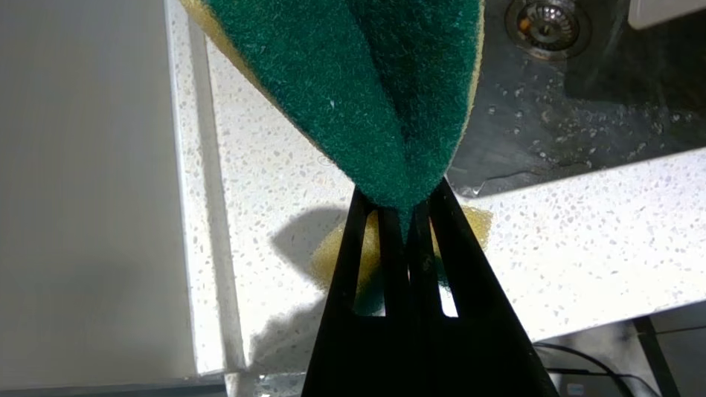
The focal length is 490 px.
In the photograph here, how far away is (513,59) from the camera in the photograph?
0.640 m

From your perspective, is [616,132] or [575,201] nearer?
[575,201]

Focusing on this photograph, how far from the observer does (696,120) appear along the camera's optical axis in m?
0.591

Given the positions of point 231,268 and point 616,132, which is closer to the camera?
point 231,268

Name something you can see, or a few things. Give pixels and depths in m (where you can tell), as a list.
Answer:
- speckled counter (627, 233): 0.326 m
- drain (548, 23): 0.659 m
- green-and-yellow sponge (361, 47)

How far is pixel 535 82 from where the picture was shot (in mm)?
625

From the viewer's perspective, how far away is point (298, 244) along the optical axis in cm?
33.0

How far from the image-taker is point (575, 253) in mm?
323

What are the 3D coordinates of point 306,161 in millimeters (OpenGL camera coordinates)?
(-34, 27, -355)

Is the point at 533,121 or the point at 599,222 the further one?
the point at 533,121

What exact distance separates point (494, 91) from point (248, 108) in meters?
0.377

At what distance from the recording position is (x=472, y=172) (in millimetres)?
596

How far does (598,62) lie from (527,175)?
200mm

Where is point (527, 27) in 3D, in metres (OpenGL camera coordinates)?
(0.242, 0.237, -0.658)

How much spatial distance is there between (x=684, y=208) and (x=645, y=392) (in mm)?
833

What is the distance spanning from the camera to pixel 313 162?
1.161 ft

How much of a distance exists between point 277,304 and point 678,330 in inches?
35.94

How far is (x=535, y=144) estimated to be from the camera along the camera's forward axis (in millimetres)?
594
